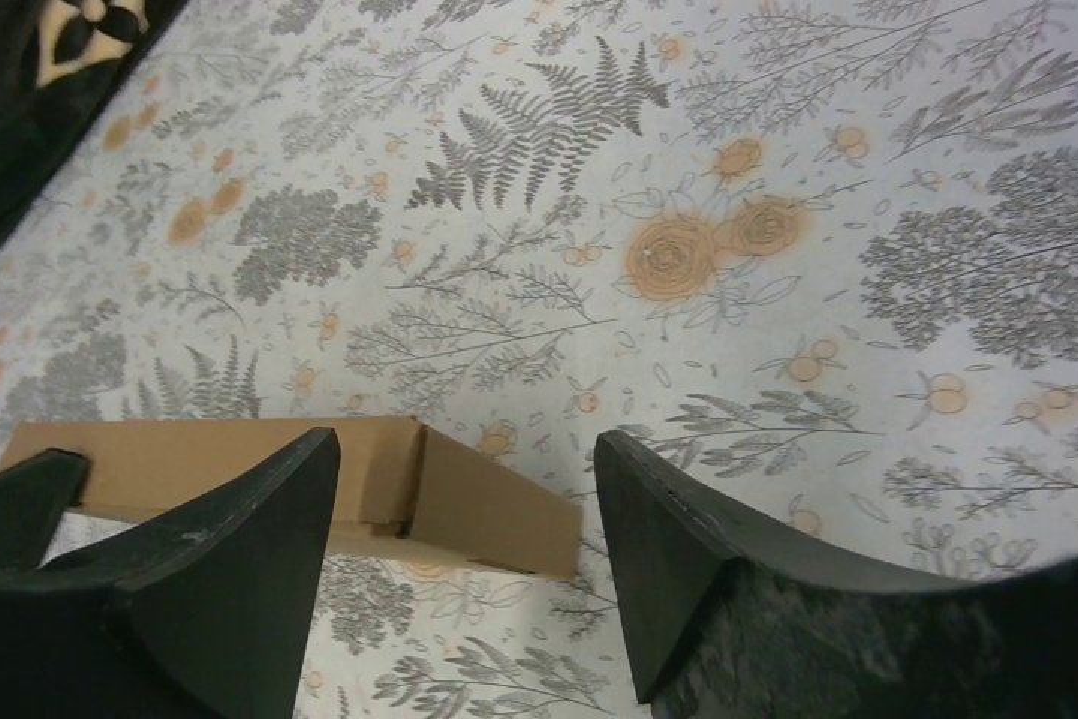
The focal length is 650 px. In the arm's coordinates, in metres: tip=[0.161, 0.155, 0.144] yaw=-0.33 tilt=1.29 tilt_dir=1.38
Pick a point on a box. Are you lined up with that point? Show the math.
Box: pixel (433, 508)
Where the gripper would land if lowered vertically: (623, 525)
Offset right in the picture ≈ -0.022 m
Offset up in the picture ≈ -0.009 m, after correcting for the viewing angle (in raw pixels, the point is above the landing spot)
Picture right, in the arm's axes = (cos(yaw), sin(yaw)) = (cos(-0.33), sin(-0.33)) = (0.946, -0.324)
Picture up, in the arm's axes = (-sin(yaw), cos(yaw)) = (0.324, 0.946)
Move = offset right × picture right + offset up × picture up = -0.022 × (0.946, -0.324) + (-0.009) × (0.324, 0.946) = (-0.024, -0.001) m
Target = tip + move = (0.161, 0.155) + (-0.024, -0.001) = (0.137, 0.154) m
Length of the move = √((-0.024)² + (-0.001)²) = 0.024 m
Lined up (within 0.02 m)? 0.024 ≥ 0.02, so no
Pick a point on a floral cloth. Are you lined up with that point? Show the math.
Floral cloth: pixel (702, 223)
Where the gripper would land if lowered vertically: (623, 525)
Offset right in the picture ≈ 0.050 m
Offset up in the picture ≈ 0.132 m
Picture right, in the arm's axes = (cos(yaw), sin(yaw)) = (cos(-0.33), sin(-0.33)) = (0.946, -0.324)
Picture up, in the arm's axes = (-sin(yaw), cos(yaw)) = (0.324, 0.946)
Move = offset right × picture right + offset up × picture up = 0.050 × (0.946, -0.324) + 0.132 × (0.324, 0.946) = (0.090, 0.109) m
Target = tip + move = (0.161, 0.155) + (0.090, 0.109) = (0.251, 0.264) m
Length of the move = √(0.090² + 0.109²) = 0.141 m
Lined up (within 0.02 m)? 0.141 ≥ 0.02, so no
